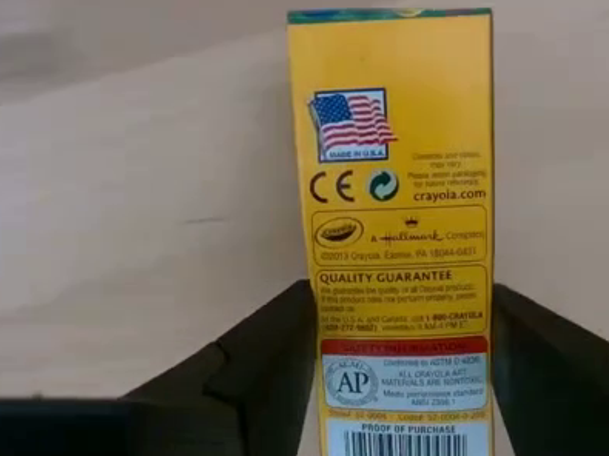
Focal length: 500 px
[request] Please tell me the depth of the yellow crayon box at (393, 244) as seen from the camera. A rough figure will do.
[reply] Around 0.09 meters.
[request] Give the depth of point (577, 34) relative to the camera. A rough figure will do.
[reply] Around 0.12 meters.
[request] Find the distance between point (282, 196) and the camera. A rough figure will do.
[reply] Around 0.13 meters.
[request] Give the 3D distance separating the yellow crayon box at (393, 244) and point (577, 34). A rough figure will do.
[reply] Around 0.08 meters.
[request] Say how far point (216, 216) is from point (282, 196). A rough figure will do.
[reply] Around 0.02 meters.
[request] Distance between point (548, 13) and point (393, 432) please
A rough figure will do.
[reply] Around 0.11 meters.
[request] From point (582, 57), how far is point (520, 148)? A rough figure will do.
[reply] Around 0.03 meters.
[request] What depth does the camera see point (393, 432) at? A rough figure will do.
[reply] Around 0.10 meters.
